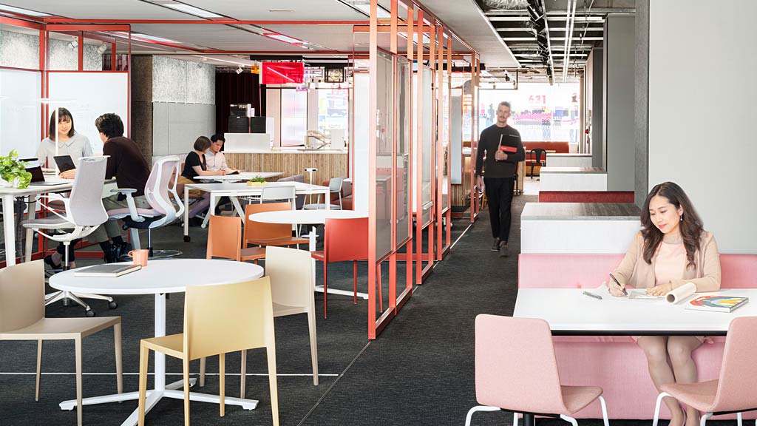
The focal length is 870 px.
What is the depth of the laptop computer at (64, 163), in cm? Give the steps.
Opposite edges: (56, 165), (73, 160)
Physical size ≈ 18.3 cm
Size in the image = √((73 − 56)² + (165 − 160)²) = 18 px
Distance = focal length × physical size ÷ size in the image = 870 × 18.3 ÷ 18 = 884.5 cm
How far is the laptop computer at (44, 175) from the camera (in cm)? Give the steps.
Opposite edges: (30, 180), (69, 180)
Physical size ≈ 36.8 cm
Size in the image = 69 − 30 = 39 px
Distance = focal length × physical size ÷ size in the image = 870 × 36.8 ÷ 39 = 820.9 cm
